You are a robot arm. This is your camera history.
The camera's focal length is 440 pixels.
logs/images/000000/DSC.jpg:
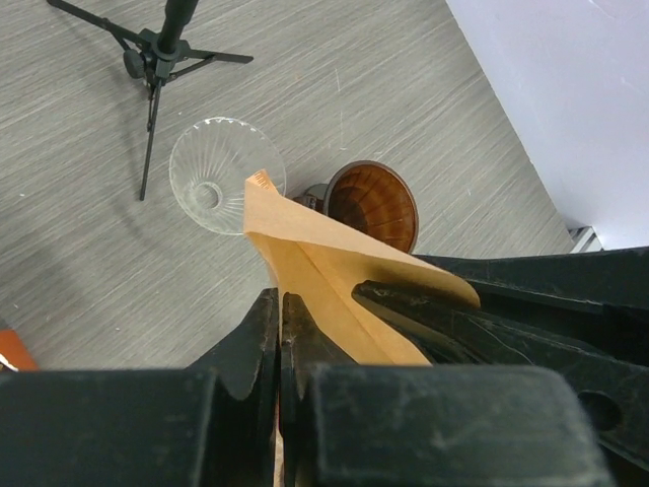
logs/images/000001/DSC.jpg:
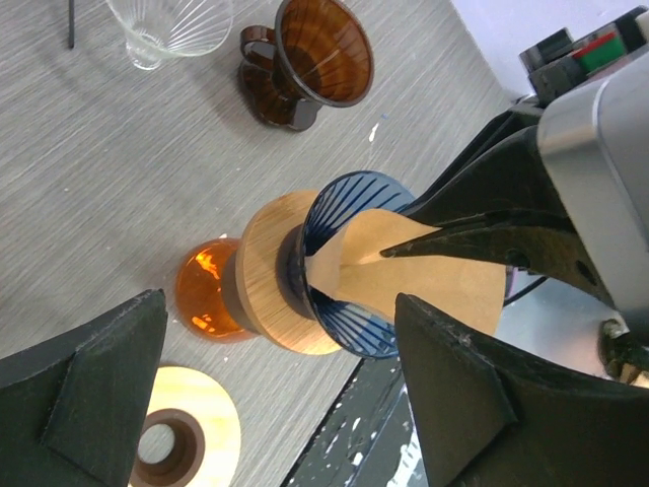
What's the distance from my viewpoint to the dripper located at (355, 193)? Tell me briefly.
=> Around 0.231 m.
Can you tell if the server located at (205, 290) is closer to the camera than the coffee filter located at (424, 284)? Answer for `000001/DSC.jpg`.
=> no
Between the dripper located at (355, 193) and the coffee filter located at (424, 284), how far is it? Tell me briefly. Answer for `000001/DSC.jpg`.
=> Around 0.061 m.
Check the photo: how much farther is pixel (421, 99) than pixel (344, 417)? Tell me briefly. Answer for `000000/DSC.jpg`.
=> 0.539 m behind.
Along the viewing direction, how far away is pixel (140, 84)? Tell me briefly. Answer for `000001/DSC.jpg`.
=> Maybe 0.358 m.
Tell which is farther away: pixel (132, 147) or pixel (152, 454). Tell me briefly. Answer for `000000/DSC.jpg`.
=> Pixel (132, 147) is further.
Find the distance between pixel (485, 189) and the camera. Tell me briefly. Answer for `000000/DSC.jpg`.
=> I'd estimate 0.614 m.
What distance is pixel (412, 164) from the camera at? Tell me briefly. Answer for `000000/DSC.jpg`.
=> It's about 0.550 m away.
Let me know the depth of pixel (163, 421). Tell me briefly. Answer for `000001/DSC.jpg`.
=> Pixel (163, 421) sits about 0.321 m away.
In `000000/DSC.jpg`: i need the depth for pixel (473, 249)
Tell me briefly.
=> I'd estimate 0.588 m.
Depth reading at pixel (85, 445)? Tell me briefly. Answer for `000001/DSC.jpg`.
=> Pixel (85, 445) sits about 0.085 m away.
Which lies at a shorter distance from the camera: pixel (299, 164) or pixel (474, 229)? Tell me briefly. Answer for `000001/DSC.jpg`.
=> Pixel (474, 229) is the nearer one.
